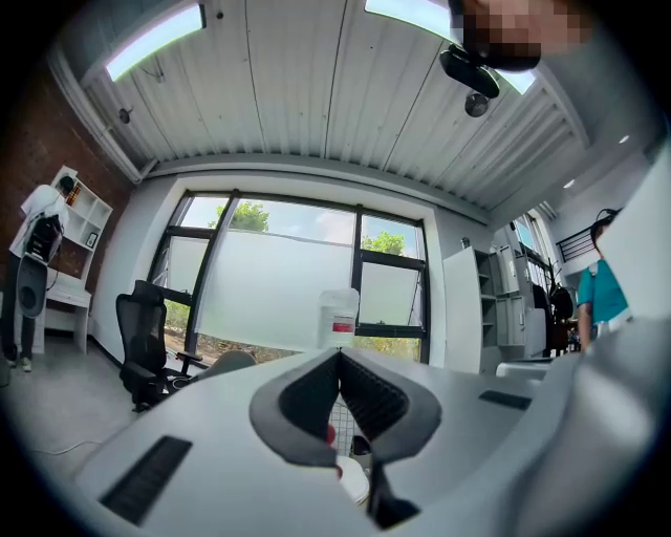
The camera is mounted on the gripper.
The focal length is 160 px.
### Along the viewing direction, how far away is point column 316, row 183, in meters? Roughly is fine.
About 1.69 m

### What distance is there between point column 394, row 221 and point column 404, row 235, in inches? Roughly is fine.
About 9 in

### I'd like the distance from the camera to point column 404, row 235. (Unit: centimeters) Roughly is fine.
About 204 cm

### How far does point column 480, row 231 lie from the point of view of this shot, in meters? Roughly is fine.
About 1.87 m

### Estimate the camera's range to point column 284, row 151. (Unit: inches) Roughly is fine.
About 63 in

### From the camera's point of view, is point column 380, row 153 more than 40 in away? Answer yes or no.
Yes

